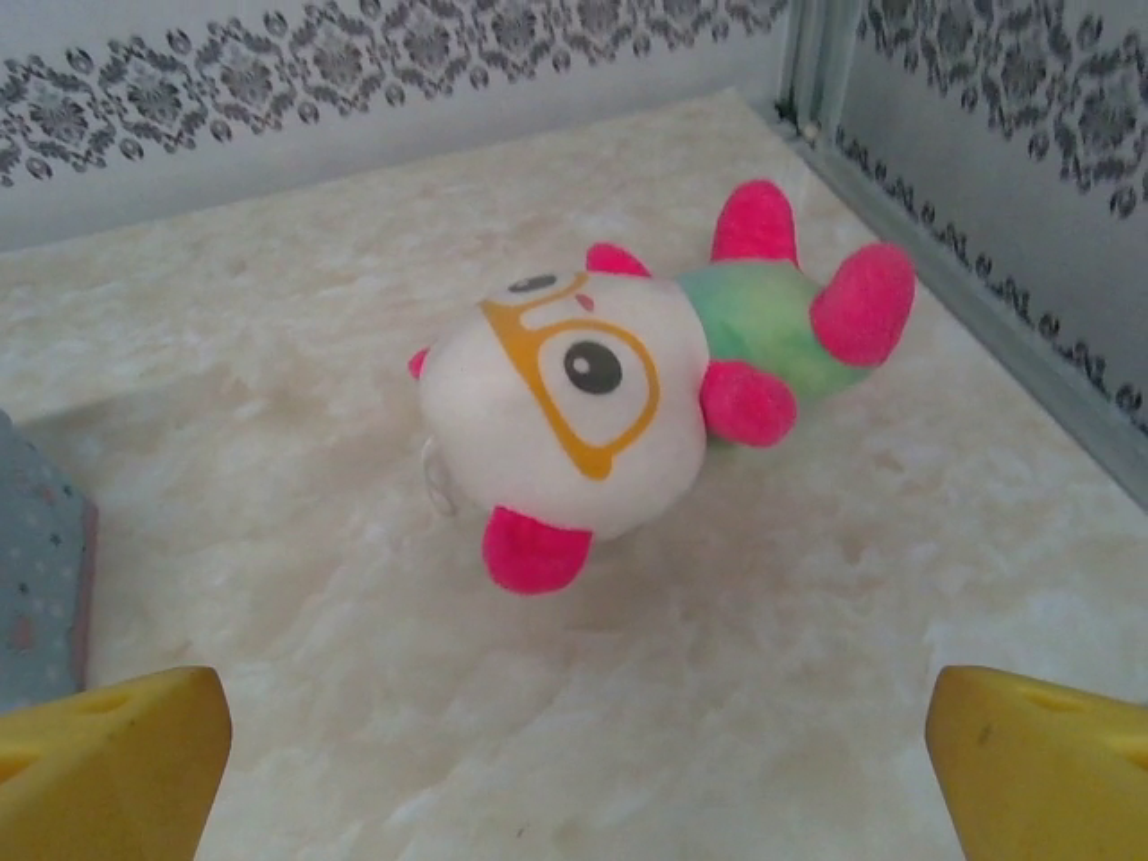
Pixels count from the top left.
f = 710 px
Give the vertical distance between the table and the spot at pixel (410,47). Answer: Its height is 6.9 centimeters.
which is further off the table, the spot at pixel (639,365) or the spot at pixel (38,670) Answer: The spot at pixel (639,365) is higher.
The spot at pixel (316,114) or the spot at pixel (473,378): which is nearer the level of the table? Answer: The spot at pixel (316,114) is lower.
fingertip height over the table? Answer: The drop is 15.7 centimeters.
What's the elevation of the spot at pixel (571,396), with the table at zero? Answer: Its height is 7.5 centimeters.
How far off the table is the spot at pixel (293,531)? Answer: Its height is 0.0 centimeters.
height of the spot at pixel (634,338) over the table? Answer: It's 7.5 centimeters up.
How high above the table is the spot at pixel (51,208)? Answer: It's 1.6 centimeters up.
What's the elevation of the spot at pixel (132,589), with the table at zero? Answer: It's 0.0 centimeters up.
